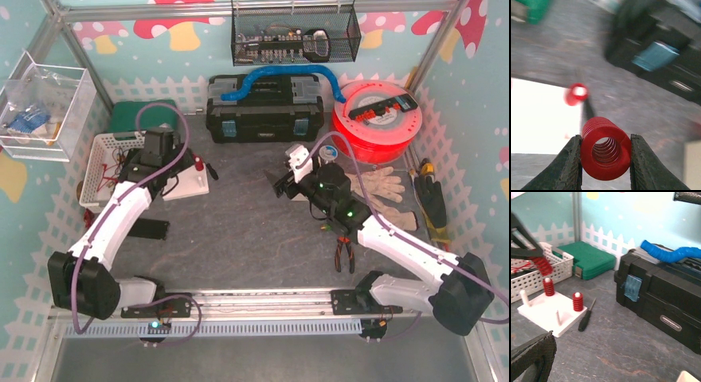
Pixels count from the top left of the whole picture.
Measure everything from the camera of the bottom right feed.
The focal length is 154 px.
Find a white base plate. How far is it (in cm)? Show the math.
Location: (544, 310)
Edge pixels: (521, 296), (574, 323)
Apparent size = sqrt((574 - 521)^2 + (323 - 296)^2) = 59 px
Physical size: about 16.1 cm
Distance from the camera = focal length * physical size / apparent size = 154 * 16.1 / 59 = 42.0 cm
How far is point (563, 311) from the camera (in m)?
0.447
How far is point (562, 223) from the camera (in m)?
0.710
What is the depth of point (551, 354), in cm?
9.3
